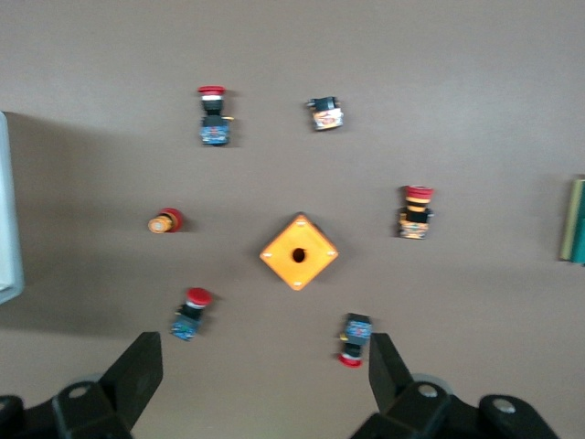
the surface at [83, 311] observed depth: 57.8 cm
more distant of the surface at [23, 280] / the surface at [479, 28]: the surface at [23, 280]
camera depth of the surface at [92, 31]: 48.9 cm
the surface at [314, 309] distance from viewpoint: 56.4 cm
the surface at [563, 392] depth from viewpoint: 58.1 cm
